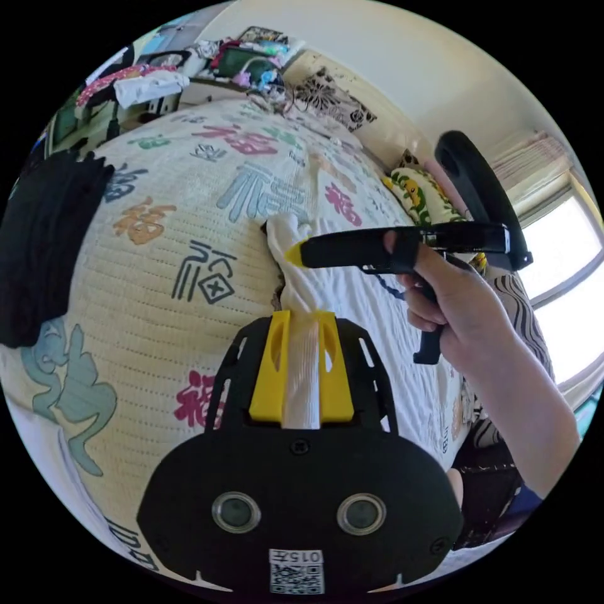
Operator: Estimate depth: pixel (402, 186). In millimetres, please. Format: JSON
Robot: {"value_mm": 981}
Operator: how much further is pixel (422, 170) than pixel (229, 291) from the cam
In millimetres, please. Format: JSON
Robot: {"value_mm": 888}
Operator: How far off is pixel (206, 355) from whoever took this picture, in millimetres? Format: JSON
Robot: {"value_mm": 143}
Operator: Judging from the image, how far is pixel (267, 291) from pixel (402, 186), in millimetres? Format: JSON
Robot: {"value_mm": 1394}
